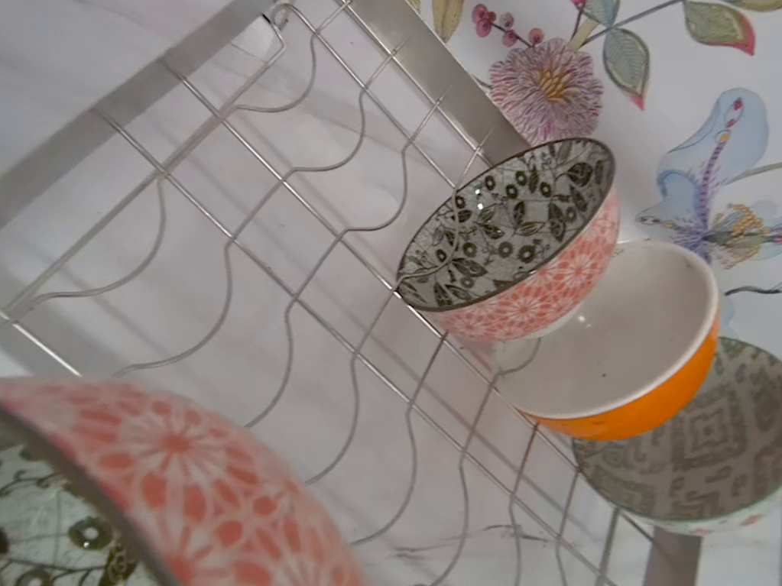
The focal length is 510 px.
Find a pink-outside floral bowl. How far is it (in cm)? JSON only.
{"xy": [505, 260], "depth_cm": 30.1}
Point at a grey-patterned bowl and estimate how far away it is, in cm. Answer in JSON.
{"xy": [699, 476], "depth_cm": 30.2}
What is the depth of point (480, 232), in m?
0.30
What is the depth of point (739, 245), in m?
0.43
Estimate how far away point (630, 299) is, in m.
0.29
